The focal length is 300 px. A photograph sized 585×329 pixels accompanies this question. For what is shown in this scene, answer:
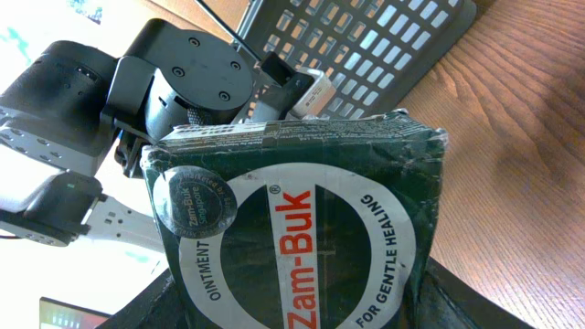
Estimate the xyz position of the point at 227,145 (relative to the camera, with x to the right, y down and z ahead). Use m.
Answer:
(-0.012, -0.003, 0.058)

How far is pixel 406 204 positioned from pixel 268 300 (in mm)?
39

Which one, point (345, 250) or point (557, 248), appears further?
point (557, 248)

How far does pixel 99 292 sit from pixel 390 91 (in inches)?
65.40

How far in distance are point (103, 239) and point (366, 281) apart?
1.415ft

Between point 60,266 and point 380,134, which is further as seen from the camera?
point 60,266

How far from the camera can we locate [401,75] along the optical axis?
45.2cm

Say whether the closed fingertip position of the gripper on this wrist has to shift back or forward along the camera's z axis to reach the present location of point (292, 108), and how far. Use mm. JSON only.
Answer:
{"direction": "forward", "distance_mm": 161}

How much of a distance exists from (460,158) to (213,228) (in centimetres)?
35.8

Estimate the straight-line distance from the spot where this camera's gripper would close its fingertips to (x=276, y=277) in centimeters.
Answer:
2.9

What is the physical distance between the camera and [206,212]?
0.061 metres

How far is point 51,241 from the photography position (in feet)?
1.217

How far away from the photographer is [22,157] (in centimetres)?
21.5

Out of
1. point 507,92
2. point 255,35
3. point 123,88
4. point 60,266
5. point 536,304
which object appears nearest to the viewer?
point 123,88

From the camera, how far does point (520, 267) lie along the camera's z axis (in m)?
0.251

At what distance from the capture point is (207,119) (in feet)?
0.564

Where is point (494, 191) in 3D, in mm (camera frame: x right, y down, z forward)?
(206, 28, 295)

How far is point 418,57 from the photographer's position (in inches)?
17.05

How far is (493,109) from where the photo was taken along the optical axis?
333 mm

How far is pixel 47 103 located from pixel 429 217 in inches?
8.95

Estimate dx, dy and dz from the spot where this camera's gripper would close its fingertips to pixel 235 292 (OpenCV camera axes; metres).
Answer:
(-0.013, -0.004, -0.025)

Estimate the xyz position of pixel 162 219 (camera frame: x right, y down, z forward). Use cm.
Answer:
(-2.7, 1.2, 6.3)

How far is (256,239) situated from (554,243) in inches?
11.19

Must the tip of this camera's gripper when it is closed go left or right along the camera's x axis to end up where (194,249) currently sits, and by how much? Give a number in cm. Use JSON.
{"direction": "left", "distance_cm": 2.1}

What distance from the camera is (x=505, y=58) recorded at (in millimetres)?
344

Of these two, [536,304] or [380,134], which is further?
[536,304]

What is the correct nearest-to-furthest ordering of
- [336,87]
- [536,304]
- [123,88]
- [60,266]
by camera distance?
[123,88] < [536,304] < [336,87] < [60,266]
